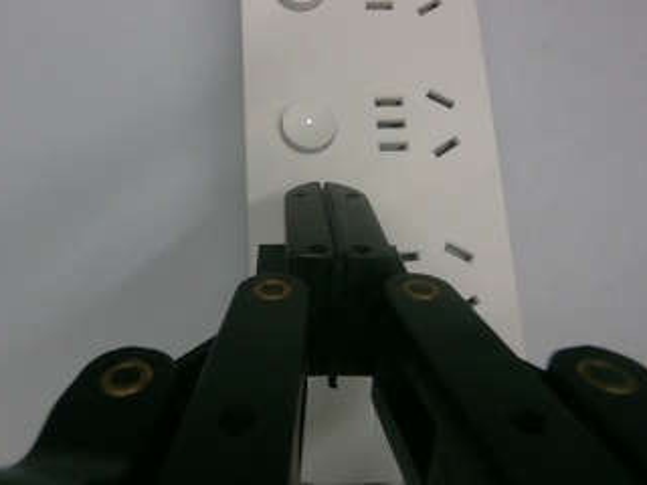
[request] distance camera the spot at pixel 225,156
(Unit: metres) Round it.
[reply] Close to 0.14m.
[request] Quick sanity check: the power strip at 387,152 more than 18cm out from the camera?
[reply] No
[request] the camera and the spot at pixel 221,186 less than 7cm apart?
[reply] No
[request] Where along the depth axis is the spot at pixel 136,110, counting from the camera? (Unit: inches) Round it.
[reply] Approximately 6in.
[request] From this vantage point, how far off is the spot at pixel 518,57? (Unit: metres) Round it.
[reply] I'd estimate 0.17m.
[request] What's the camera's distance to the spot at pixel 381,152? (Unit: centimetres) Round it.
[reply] About 12cm from the camera.
